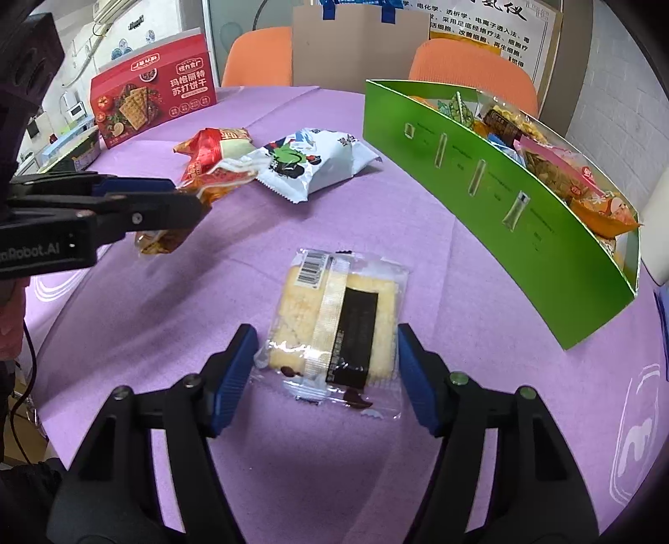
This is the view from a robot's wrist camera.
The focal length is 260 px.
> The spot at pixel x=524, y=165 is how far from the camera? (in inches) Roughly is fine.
6
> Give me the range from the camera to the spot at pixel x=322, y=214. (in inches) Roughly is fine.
7
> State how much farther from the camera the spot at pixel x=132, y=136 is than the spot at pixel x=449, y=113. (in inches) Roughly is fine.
6
